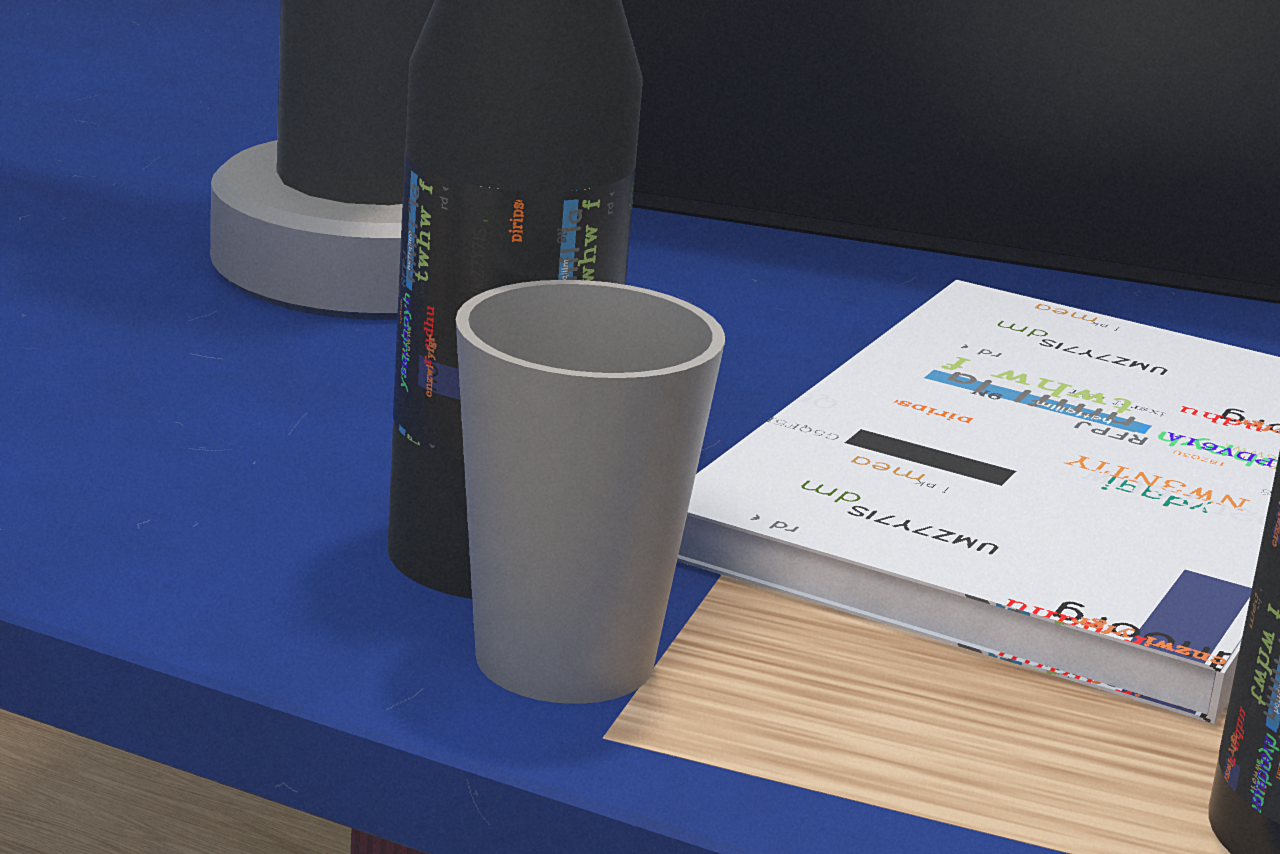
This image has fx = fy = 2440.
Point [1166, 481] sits 72.2 centimetres from the camera.
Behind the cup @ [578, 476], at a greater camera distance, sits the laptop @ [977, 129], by 34.3 centimetres.
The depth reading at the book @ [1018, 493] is 70.6 centimetres.
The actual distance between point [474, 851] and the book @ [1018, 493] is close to 21.0 centimetres.
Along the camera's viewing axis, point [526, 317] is 61.4 centimetres out.
